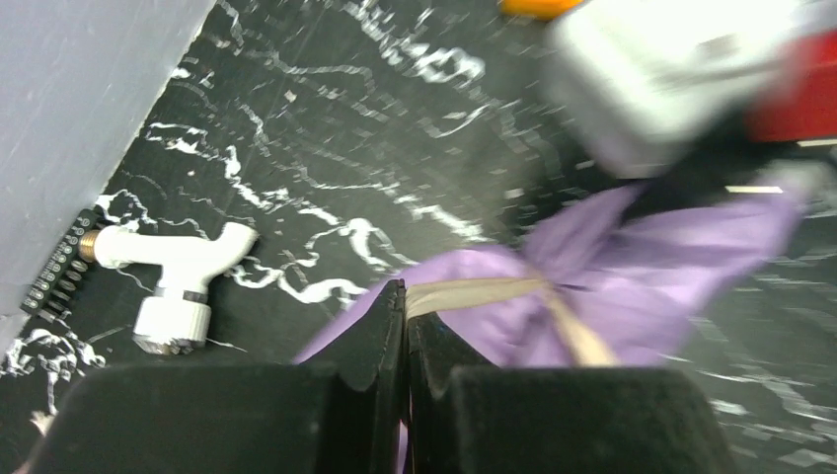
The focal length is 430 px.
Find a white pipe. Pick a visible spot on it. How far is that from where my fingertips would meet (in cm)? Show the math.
Where the fingertips would meet: at (404, 292), depth ≈ 14.9 cm
White pipe: at (192, 259), depth ≈ 26.1 cm
Ahead = object depth − fingertip depth = 26.1 − 14.9 = 11.2 cm
Right of the fingertips ≈ -13.2 cm
Down from the fingertips ≈ -0.7 cm
Straight-line distance = √(ahead² + right² + down²) = √(11.2² + (-13.2)² + (-0.7)²) = 17.3 cm
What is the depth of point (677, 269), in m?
0.222
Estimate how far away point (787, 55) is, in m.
0.081
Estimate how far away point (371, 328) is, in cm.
10.0
